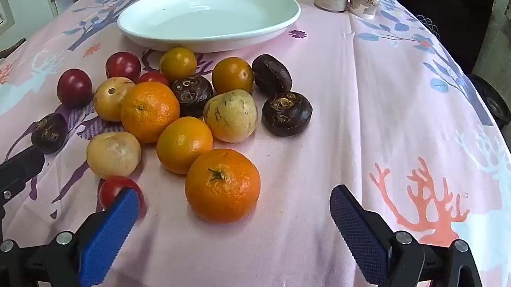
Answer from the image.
- How wide is the orange at (222, 185) from the gripper's point of view? Say it as you would aloud.
- four centimetres
- I'm trying to tell which is farther from the camera, the orange at (222, 185) or the tablecloth at (369, 128).
- the tablecloth
- Can you measure the orange at (222, 185) to the tablecloth at (369, 128)? Say it as you would aloud.
- fifteen centimetres
